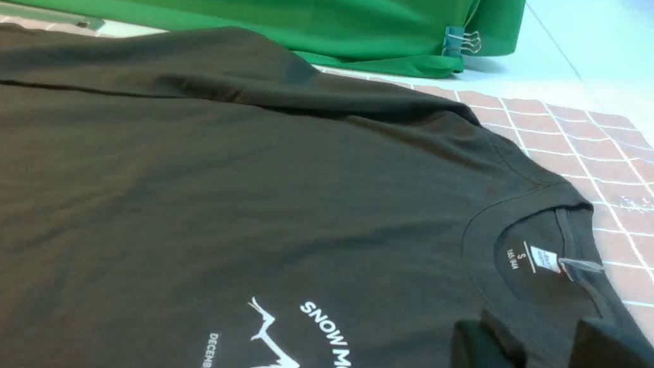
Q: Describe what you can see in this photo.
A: A dark shirt with white printing is spread out on a surface with a pale pinkish-brown grid pattern. Behind it is some bright green material with a binder clip on it, and a pale surface is visible farther back. Dark, blurry gripper tips show at the bottom edge.
Q: How much farther into the scene does the clip at (462,39) lie than the spot at pixel (604,308)? [cm] A rough figure will do. Answer in JSON.
A: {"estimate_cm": 29}
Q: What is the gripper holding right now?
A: The gripper doesn't appear to be holding anything.
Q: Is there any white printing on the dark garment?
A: Yes, there is.
Q: Need depth of the collar at (538,260) from the camera. [cm] A rough figure will do. Answer in JSON.
A: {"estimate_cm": 40}
Q: depth from camera for the spot at pixel (201,217)
[cm] A rough figure will do. Answer in JSON.
A: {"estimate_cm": 38}
